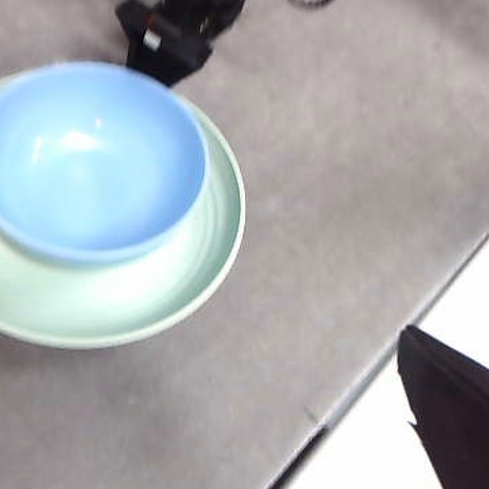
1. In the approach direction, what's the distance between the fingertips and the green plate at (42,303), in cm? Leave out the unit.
18.3
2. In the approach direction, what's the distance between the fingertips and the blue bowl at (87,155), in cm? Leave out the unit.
28.5
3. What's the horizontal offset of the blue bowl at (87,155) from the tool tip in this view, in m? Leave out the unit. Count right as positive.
-0.057
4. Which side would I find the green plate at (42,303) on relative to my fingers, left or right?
left
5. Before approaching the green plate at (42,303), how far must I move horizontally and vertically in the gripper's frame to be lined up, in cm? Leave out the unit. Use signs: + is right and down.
(-7.0, 9.6)
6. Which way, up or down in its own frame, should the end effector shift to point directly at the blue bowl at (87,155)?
down
